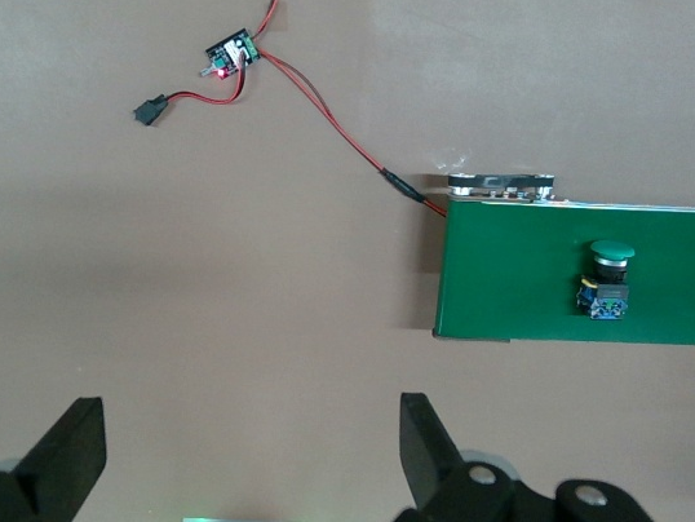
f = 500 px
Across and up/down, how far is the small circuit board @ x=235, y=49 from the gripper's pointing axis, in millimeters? 45 mm left and 207 mm up.
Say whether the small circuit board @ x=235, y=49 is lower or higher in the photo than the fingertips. Higher.
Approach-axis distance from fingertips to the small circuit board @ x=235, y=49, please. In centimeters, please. 38.5 cm.
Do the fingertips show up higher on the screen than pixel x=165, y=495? Yes.
